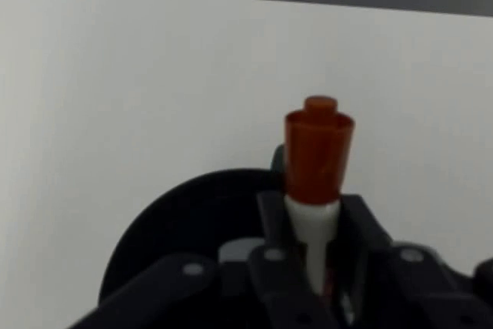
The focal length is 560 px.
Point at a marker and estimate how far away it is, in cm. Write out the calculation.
Position in the image: (316, 125)
Edges: (285, 190), (339, 198)
Span in the image = √((339 - 285)² + (198 - 190)²) = 55 px
True span ≈ 1.5 cm
Distance = focal length · true span / span in the image = 560 · 1.5 / 55 = 15.3 cm
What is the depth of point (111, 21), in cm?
35.2
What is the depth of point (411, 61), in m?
0.344
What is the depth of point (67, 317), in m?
0.263
